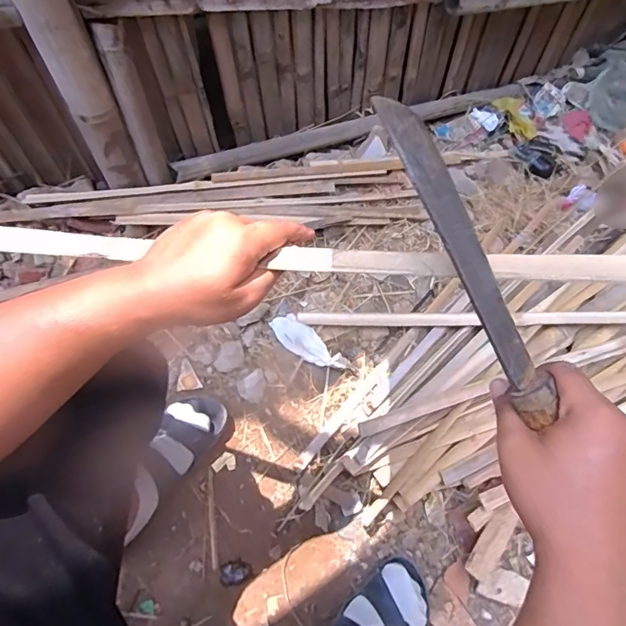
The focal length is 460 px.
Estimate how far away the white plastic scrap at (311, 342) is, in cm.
85.4
